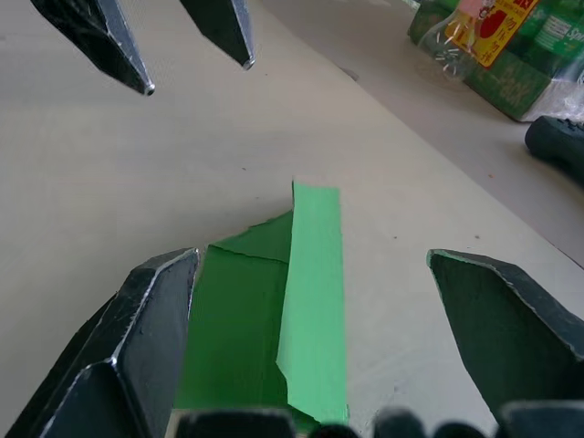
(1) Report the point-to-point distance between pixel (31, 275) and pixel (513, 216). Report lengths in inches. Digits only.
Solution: 11.8
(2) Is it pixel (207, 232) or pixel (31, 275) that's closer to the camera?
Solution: pixel (31, 275)
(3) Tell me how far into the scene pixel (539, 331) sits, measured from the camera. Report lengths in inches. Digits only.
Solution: 2.4
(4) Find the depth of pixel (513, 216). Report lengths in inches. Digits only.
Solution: 10.4
